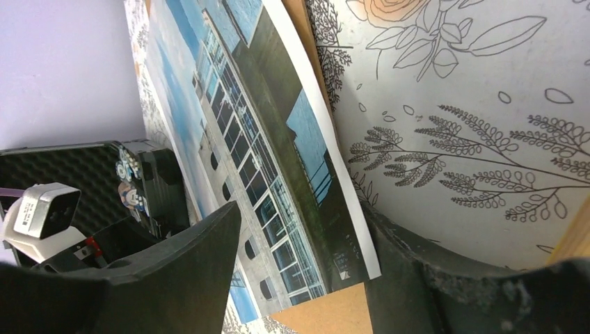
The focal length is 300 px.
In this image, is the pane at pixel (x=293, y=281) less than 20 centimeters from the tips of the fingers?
Yep
